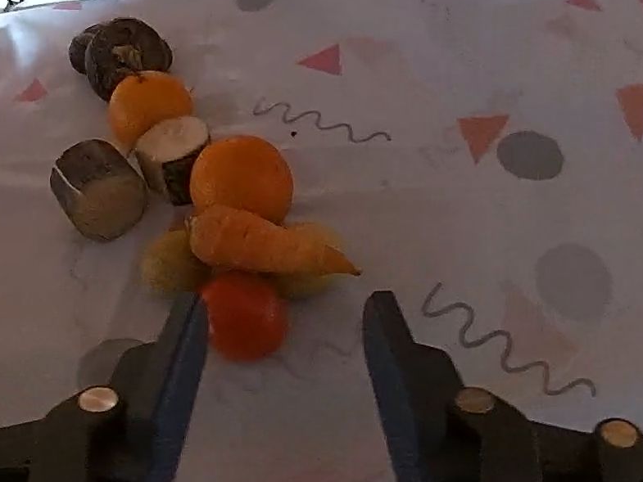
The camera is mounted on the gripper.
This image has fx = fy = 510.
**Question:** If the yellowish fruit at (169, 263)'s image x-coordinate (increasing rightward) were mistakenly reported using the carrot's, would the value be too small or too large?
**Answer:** Too large.

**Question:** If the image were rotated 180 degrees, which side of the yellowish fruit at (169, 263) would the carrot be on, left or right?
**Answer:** Left.

